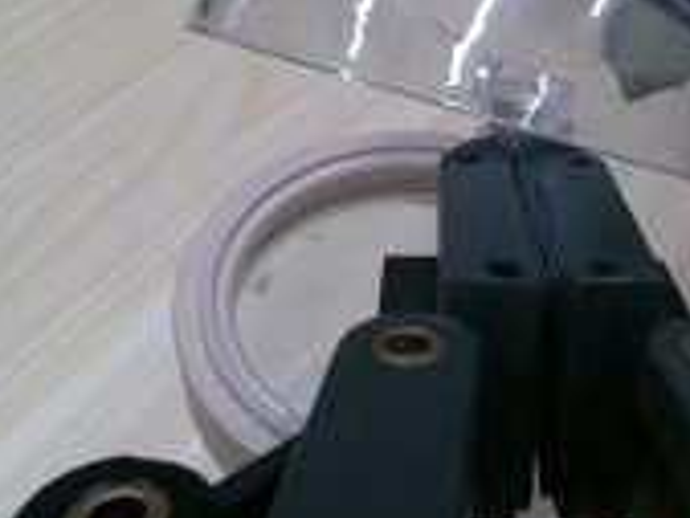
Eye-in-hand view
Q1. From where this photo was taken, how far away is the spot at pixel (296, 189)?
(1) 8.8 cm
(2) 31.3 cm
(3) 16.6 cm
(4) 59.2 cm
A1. 3

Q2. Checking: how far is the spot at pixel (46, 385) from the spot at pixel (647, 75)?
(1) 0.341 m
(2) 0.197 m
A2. 2

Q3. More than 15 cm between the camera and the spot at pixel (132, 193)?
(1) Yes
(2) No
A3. 1

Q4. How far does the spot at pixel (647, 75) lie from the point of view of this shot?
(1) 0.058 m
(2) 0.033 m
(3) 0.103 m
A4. 3

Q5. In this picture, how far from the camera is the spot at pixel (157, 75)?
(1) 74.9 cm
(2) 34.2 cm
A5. 2

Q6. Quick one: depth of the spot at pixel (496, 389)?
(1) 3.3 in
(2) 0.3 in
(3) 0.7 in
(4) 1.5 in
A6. 1

